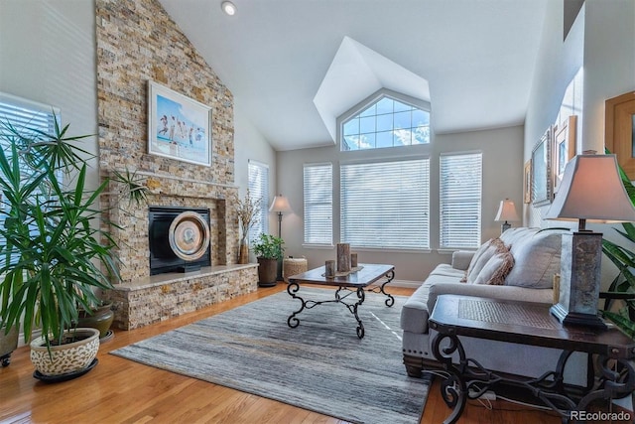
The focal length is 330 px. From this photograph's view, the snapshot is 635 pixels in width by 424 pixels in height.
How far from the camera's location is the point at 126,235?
3.70m

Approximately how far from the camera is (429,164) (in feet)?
17.6

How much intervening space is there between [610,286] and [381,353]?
163 centimetres

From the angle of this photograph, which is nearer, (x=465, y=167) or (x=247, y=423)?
(x=247, y=423)

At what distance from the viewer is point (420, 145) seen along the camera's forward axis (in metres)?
5.43

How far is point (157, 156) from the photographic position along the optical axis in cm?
414

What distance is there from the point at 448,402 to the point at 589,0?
268 centimetres

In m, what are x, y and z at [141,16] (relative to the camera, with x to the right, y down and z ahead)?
(-2.13, -2.36, 3.98)

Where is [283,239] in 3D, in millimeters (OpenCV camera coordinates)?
(-678, 550, 6520)

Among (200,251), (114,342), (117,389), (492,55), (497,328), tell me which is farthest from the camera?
(200,251)

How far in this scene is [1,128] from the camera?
2.78m

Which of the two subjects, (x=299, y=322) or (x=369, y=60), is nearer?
(x=299, y=322)

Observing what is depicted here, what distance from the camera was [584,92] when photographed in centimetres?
217

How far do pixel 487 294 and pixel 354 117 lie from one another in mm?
4513

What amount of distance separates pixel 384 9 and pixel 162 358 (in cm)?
405

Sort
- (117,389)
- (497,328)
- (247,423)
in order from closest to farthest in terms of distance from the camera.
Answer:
(497,328), (247,423), (117,389)

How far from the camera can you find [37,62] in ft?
10.2

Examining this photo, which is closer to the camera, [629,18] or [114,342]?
[629,18]

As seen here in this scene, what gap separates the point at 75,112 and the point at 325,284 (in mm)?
3091

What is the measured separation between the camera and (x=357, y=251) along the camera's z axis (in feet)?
19.2

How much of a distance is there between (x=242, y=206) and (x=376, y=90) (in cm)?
307

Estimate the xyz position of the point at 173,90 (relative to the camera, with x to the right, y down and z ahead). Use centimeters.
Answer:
(-191, -160, 435)

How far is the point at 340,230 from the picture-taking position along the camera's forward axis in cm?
604
